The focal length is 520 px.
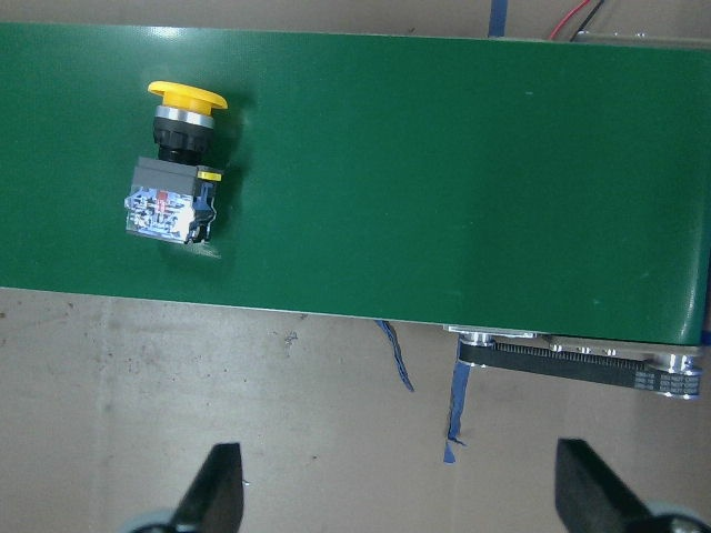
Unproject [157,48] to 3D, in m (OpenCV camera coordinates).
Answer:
(-0.110, -0.120, 0.283)

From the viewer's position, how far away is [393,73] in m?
0.274

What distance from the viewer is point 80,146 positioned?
0.954 feet

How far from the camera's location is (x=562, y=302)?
0.272 meters

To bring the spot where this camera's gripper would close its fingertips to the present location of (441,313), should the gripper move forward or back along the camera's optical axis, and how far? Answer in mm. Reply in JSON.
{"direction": "forward", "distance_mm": 116}

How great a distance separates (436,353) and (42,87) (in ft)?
0.944

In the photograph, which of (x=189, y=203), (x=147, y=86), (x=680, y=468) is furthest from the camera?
(x=680, y=468)

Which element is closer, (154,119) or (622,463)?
(154,119)

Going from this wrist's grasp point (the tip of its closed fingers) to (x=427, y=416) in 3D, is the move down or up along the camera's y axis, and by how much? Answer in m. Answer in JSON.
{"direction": "down", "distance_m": 0.045}

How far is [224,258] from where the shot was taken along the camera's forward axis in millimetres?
286

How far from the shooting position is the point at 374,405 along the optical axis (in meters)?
0.356

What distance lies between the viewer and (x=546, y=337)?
27.7 cm

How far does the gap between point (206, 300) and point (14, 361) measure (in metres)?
0.195

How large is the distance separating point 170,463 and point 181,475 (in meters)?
0.012

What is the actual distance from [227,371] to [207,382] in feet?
0.055

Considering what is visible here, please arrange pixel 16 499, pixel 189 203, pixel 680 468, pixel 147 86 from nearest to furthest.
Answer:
1. pixel 189 203
2. pixel 147 86
3. pixel 680 468
4. pixel 16 499

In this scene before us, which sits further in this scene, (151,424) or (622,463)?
(151,424)

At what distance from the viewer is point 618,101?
0.871 ft

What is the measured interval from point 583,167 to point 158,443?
13.05 inches

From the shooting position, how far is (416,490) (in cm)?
35.6

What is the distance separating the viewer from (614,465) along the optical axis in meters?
0.345

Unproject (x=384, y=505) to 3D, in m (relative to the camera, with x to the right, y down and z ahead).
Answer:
(0.019, 0.166, 0.359)

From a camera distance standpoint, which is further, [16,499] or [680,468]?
[16,499]

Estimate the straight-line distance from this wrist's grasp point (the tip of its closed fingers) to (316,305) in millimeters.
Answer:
131

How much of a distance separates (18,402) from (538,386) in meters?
0.371

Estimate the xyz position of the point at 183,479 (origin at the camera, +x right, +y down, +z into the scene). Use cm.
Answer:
(-12.4, 15.2, 36.9)

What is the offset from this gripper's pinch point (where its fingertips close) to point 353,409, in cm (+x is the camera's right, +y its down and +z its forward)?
(-1.5, 4.1, 19.7)
